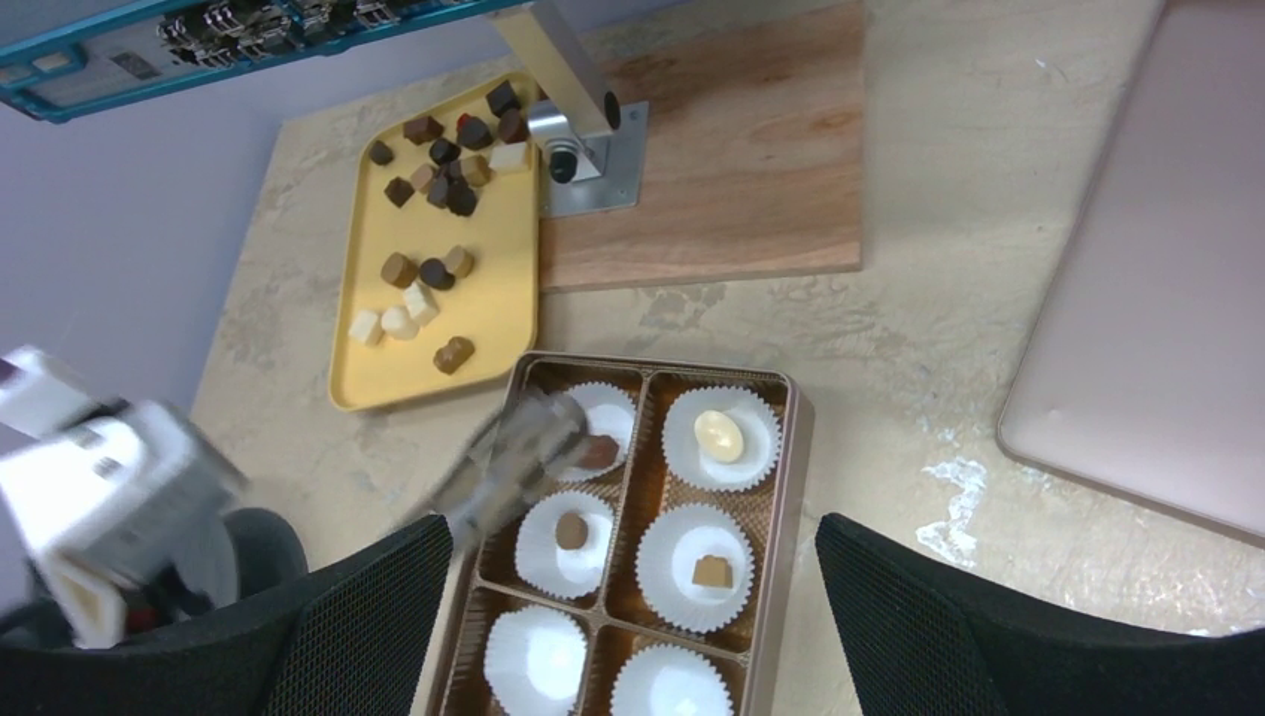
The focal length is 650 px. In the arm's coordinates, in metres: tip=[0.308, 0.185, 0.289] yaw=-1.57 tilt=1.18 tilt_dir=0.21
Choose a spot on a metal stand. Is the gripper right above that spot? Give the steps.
Metal stand: at (587, 130)
Spot straight below the gripper: (845, 592)
Offset right in the image ≈ -0.134 m
Offset up in the image ≈ 0.327 m
Image right, in the arm's axes = (cos(yaw), sin(yaw)) = (cos(-1.57), sin(-1.57)) = (0.001, -1.000)
Image up, in the arm's axes = (-sin(yaw), cos(yaw)) = (1.000, 0.001)
Move = offset right · image right + offset up · image up = -0.134 · (0.001, -1.000) + 0.327 · (1.000, 0.001) = (0.327, 0.134) m
Goal = tip + move = (0.308, 0.185) + (0.327, 0.134) = (0.635, 0.319) m
Length of the move = √(0.327² + 0.134²) = 0.353 m
Lined up (within 0.02 m)? 0.353 ≥ 0.02, so no
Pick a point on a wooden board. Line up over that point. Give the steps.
Wooden board: at (749, 209)
Spot straight below the gripper: (845, 592)
Offset right in the image ≈ -0.032 m
Offset up in the image ≈ 0.263 m
Image right, in the arm's axes = (cos(yaw), sin(yaw)) = (cos(-1.57), sin(-1.57)) = (0.001, -1.000)
Image up, in the arm's axes = (-sin(yaw), cos(yaw)) = (1.000, 0.001)
Move = offset right · image right + offset up · image up = -0.032 · (0.001, -1.000) + 0.263 · (1.000, 0.001) = (0.263, 0.032) m
Goal = tip + move = (0.308, 0.185) + (0.263, 0.032) = (0.571, 0.217) m
Length of the move = √(0.263² + 0.032²) = 0.265 m
Already lined up (within 0.02 m)? 0.265 ≥ 0.02, so no
